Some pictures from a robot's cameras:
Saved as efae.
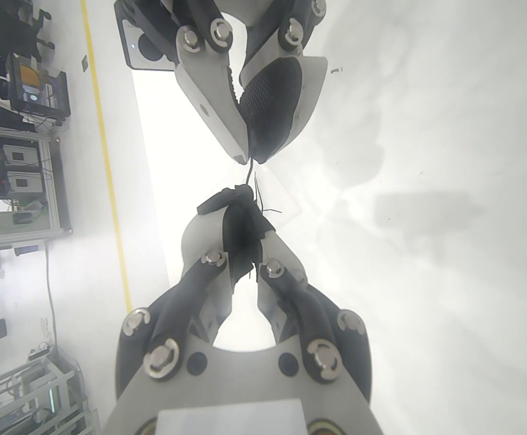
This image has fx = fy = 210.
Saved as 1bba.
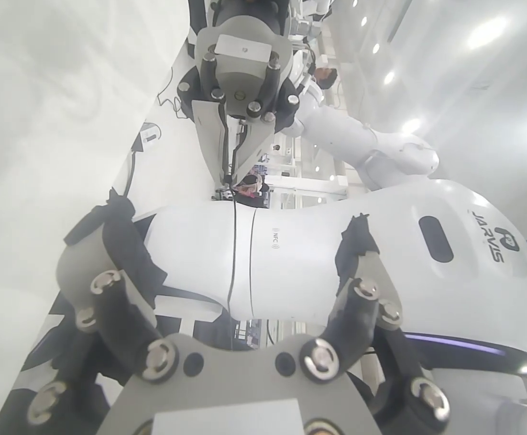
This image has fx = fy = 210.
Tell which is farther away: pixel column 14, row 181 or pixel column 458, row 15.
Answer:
pixel column 458, row 15
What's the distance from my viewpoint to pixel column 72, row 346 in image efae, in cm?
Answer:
266 centimeters
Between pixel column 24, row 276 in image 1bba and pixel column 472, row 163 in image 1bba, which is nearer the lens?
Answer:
pixel column 24, row 276 in image 1bba
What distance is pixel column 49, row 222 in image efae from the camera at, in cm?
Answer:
231 centimeters
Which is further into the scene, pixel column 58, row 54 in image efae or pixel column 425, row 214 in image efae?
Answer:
pixel column 58, row 54 in image efae
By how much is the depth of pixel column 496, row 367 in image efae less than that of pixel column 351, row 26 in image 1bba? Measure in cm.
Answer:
525 centimeters
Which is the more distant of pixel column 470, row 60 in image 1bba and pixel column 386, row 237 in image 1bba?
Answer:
pixel column 470, row 60 in image 1bba
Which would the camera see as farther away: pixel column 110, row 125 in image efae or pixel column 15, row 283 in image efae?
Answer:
pixel column 15, row 283 in image efae
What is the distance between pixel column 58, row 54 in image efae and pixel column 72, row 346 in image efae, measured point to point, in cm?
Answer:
359 centimeters
